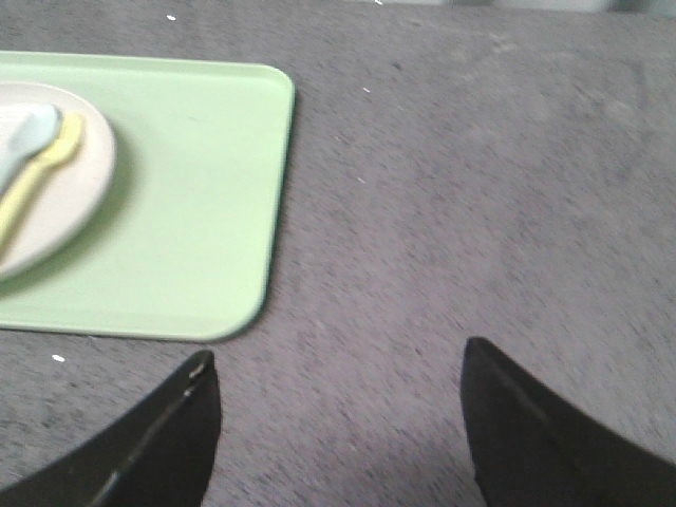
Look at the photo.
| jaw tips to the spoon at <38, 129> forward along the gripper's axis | 31.9 centimetres |
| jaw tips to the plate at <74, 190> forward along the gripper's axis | 27.2 centimetres |
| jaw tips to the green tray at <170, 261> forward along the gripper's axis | 22.8 centimetres |
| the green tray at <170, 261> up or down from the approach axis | down |
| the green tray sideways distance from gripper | left by 11.6 centimetres |
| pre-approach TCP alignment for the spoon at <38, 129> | left by 23.9 centimetres; up by 0.8 centimetres |
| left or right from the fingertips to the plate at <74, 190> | left |
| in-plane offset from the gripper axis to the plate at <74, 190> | left by 19.5 centimetres; down by 2.9 centimetres |
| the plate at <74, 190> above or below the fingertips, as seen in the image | above |
